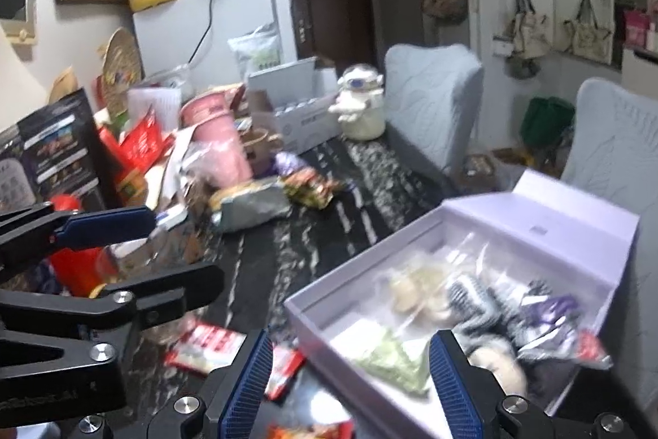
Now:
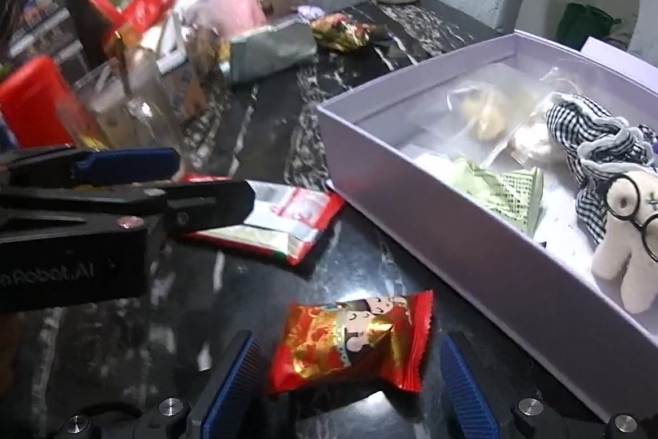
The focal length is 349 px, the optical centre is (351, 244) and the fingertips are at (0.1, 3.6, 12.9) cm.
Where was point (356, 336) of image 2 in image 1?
out of view
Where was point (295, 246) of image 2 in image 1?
[272, 387]
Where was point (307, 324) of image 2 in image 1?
[279, 438]
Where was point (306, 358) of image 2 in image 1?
out of view
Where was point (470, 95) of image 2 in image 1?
[392, 280]
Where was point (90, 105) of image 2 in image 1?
[114, 251]
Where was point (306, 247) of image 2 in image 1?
[280, 388]
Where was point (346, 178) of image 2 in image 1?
[305, 344]
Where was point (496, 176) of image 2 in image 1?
[402, 343]
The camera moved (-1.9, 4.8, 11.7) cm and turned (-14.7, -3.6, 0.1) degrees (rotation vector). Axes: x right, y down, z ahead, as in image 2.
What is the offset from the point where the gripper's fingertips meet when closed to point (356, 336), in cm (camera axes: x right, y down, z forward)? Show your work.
Same point in image 1: out of view, so can't triangulate
Depth by eye ≈ 12.3 cm
Right of the camera = (x - centre x) × depth / focal length = (356 - 351) × 12.3 / 349 = 0.2 cm
Down from the camera = (y - centre y) × depth / focal length = (336 - 244) × 12.3 / 349 = 3.2 cm
From the fingertips = (right, down, depth) - fingertips = (0.2, 3.2, 12.3) - (0.1, 3.6, 12.9) = (0.1, -0.4, -0.6) cm
Is that point where the fingertips would close? yes
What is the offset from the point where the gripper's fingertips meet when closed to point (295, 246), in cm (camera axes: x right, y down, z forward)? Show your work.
Same point in image 1: (272, 387)
Lens distortion: too large to triangulate
Depth by eye ≈ 18.7 cm
Right of the camera = (x - centre x) × depth / focal length = (295 - 351) × 18.7 / 349 = -3.0 cm
Down from the camera = (y - centre y) × depth / focal length = (246 - 244) × 18.7 / 349 = 0.1 cm
From the fingertips = (right, down, depth) - fingertips = (-3.0, 0.1, 18.7) - (0.1, 3.6, 12.9) = (-3.1, -3.5, 5.8) cm
Is that point where the fingertips would close? no
